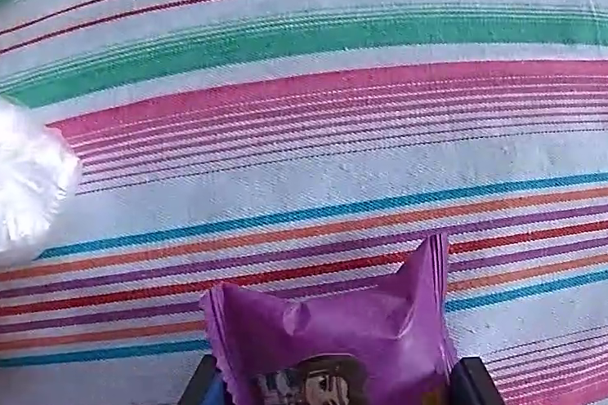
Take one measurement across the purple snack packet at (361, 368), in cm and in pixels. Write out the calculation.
Physical size ≈ 5.3 cm
Endpoints: (233, 398), (453, 348)
Size in the image = √((453 − 233)² + (398 − 348)²) = 226 px
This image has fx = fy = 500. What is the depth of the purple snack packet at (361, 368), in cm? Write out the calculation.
Distance from the camera = focal length × physical size ÷ size in the image = 500 × 5.3 ÷ 226 = 11.7 cm
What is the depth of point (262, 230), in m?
0.137
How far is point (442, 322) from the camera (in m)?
0.116
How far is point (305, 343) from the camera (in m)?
0.108
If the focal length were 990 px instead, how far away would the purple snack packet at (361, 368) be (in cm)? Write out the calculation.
Distance from the camera = focal length × physical size ÷ size in the image = 990 × 5.3 ÷ 226 = 23.2 cm
